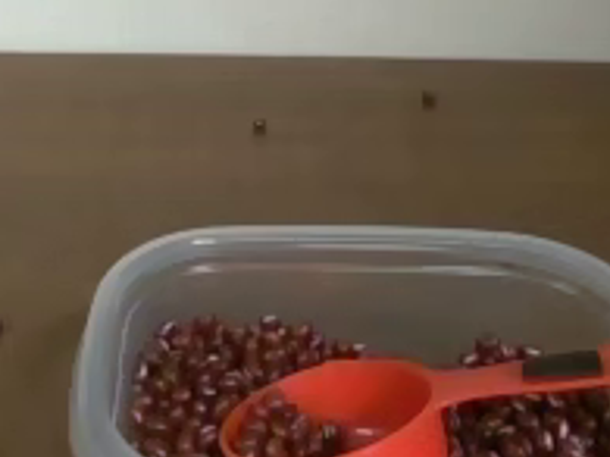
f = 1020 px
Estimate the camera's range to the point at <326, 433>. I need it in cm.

27.6 centimetres

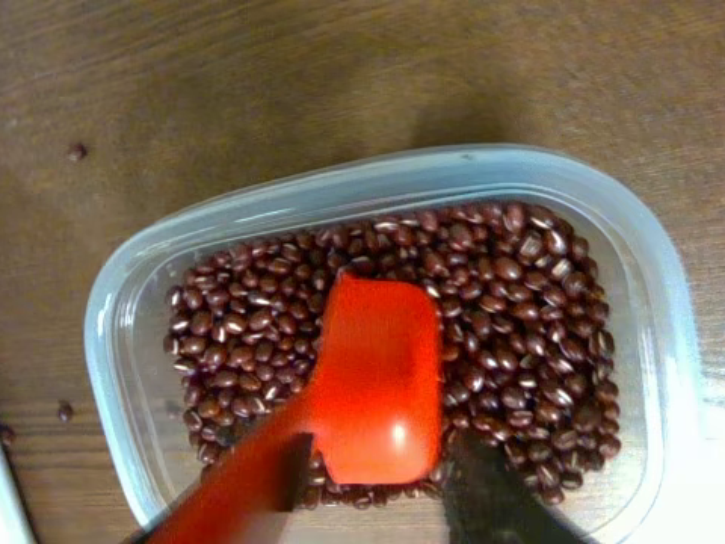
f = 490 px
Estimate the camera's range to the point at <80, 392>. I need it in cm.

24.4 centimetres

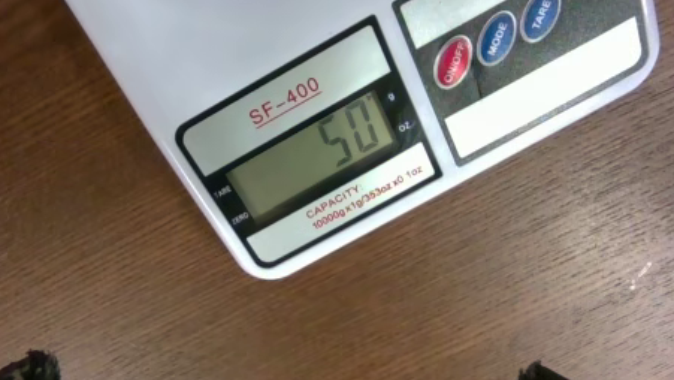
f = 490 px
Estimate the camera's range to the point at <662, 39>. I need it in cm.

18.1 centimetres

